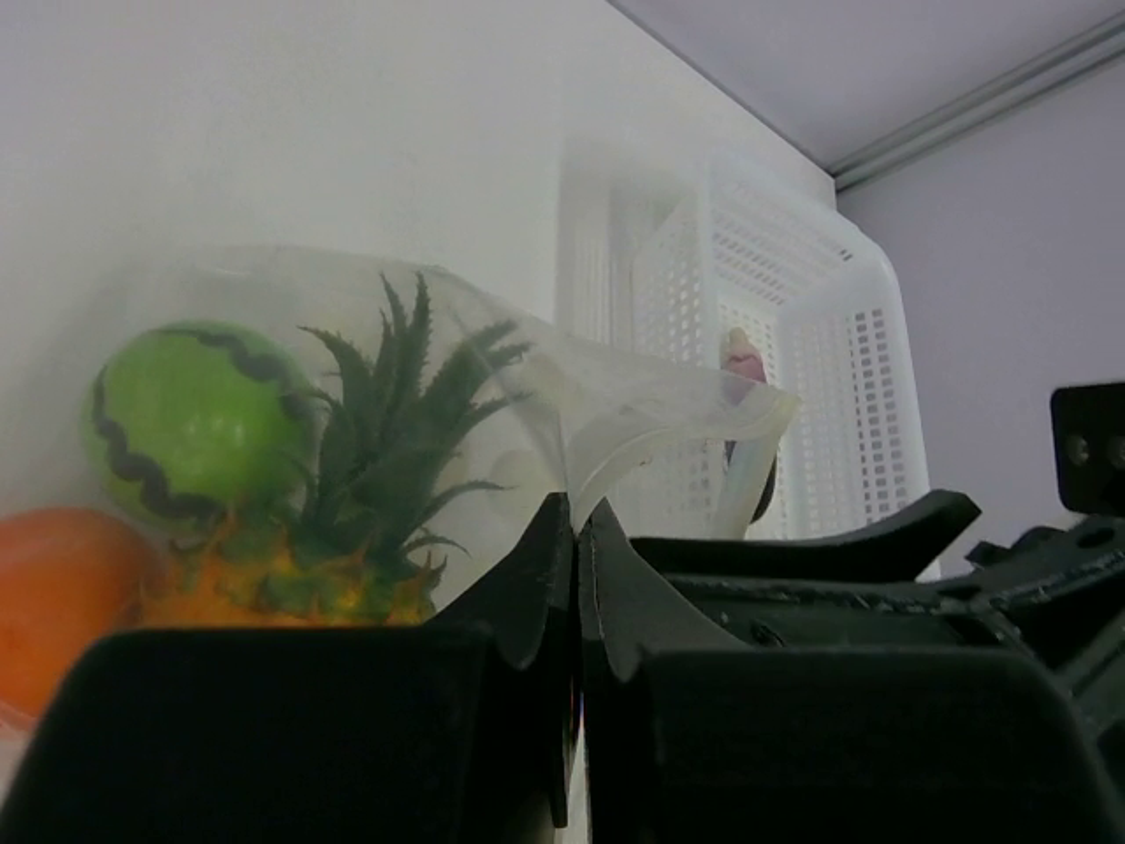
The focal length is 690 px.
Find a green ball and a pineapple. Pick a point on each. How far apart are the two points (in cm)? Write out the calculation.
Green ball: at (197, 414), depth ~ 30.0 cm
Pineapple: at (326, 554), depth ~ 32.0 cm
Gap in the image plane ~ 8.2 cm
Depth gap = 32.0 - 30.0 = 2.0 cm
Distance = sqrt(gap in the image plane**2 + depth gap**2) = sqrt(8.2**2 + 2.0**2) = 8.4 cm
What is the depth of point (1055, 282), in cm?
63.4
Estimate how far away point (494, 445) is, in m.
0.408
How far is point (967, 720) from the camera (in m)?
0.031
